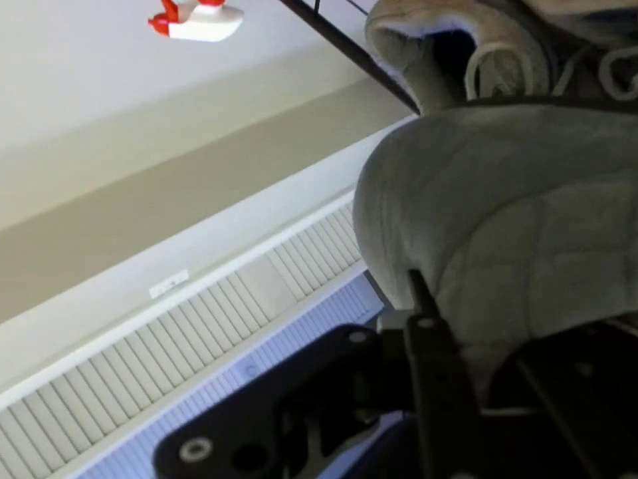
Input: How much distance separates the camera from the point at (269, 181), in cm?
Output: 135.2cm.
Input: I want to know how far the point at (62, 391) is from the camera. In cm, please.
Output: 128.9cm.
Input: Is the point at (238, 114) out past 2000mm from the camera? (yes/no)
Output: No.
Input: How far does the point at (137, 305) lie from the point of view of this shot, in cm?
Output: 132.6cm.
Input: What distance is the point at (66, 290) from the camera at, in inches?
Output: 41.7in.
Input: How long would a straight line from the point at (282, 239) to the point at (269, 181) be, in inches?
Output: 13.0in.
